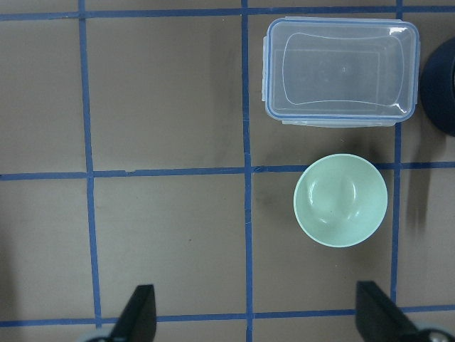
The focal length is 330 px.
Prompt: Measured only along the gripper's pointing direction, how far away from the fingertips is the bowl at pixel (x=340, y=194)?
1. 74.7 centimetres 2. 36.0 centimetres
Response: 2

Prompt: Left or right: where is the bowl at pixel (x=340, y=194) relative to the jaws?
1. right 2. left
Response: 1

